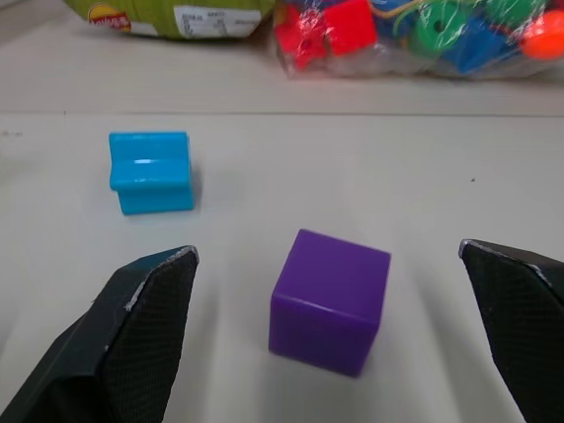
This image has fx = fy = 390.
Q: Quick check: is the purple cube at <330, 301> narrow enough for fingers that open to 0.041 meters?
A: yes
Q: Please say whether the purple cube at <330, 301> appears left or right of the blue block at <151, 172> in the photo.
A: right
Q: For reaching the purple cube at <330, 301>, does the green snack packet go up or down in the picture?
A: down
